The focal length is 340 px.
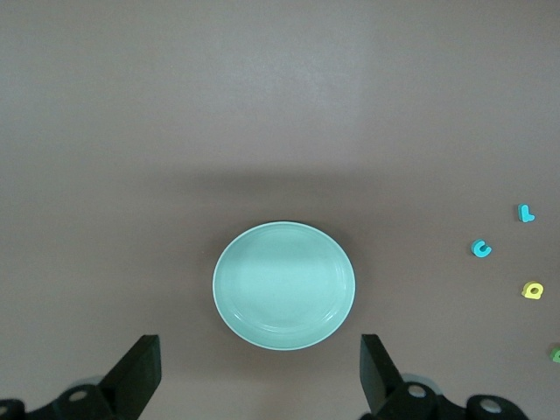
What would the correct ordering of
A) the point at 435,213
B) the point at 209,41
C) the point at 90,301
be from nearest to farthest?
1. the point at 209,41
2. the point at 435,213
3. the point at 90,301

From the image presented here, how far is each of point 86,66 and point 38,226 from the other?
23.2cm

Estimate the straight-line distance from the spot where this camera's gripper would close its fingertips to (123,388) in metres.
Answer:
0.065

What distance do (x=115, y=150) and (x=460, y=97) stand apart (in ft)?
1.488

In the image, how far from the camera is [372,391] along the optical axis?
0.130 metres

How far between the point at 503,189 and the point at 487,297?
164mm

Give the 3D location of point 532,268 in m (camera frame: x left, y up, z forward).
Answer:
(-0.364, -0.079, 0.490)

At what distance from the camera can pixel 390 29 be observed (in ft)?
1.344

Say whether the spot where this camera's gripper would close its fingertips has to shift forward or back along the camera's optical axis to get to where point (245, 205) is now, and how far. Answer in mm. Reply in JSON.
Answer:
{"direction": "forward", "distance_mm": 303}

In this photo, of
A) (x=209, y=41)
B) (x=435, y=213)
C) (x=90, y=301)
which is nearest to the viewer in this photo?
(x=209, y=41)

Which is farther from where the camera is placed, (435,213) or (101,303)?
(101,303)

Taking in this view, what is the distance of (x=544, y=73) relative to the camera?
421 millimetres

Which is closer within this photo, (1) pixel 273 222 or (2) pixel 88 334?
(1) pixel 273 222

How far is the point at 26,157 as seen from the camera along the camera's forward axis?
45.1cm

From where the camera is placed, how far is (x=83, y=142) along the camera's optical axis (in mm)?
446

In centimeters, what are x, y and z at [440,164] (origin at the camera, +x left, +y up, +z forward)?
(-21.1, 6.7, 45.1)

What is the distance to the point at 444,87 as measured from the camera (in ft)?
1.398

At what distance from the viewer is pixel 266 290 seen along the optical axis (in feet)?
1.628

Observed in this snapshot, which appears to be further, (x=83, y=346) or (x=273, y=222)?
(x=83, y=346)

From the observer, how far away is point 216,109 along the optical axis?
0.435m

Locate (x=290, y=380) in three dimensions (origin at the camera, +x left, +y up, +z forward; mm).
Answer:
(-12, -268, 543)

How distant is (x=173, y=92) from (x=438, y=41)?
1.101 ft

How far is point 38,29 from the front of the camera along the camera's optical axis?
41.1 centimetres

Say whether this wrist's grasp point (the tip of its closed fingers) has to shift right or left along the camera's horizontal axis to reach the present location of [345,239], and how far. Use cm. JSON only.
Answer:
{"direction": "right", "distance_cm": 9.9}

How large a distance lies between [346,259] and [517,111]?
292mm

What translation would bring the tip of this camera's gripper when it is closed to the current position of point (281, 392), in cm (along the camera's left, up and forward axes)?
(-0.8, -22.9, 38.6)

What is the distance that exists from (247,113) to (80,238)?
0.297 metres
